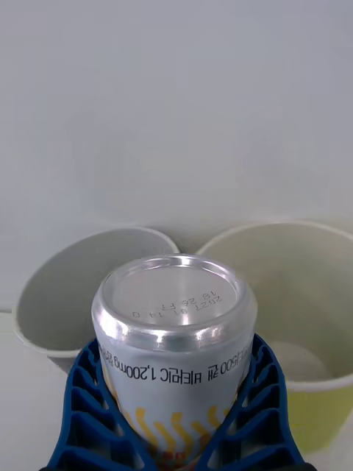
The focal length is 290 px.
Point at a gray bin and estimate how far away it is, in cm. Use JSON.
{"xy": [70, 299], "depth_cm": 40.0}
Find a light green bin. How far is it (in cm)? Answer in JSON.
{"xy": [316, 294], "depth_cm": 36.0}
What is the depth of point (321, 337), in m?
0.383
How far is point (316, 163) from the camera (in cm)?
29.9
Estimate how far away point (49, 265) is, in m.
0.379
